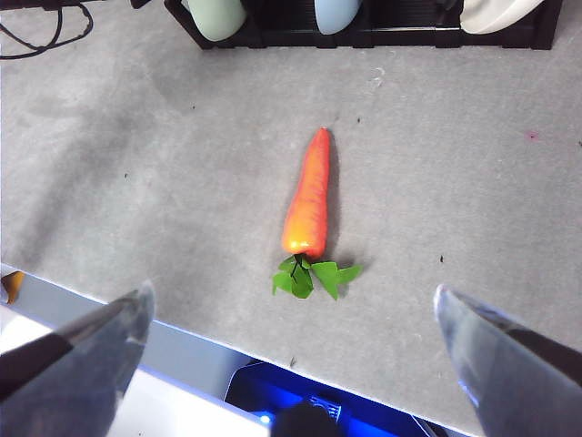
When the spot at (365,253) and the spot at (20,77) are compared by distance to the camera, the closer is the spot at (365,253).
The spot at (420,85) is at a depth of 414 millimetres.
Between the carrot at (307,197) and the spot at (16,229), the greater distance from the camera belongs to the spot at (16,229).
